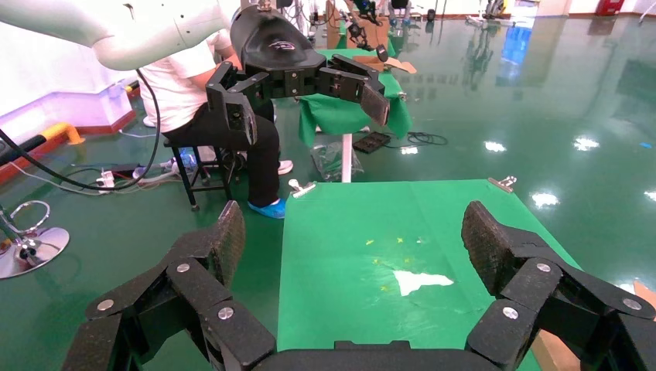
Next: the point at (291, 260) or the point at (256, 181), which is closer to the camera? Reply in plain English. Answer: Closer: the point at (291, 260)
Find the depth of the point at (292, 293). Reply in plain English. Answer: The depth is 64.4cm.
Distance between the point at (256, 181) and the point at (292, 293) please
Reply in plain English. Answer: About 135.1cm apart.
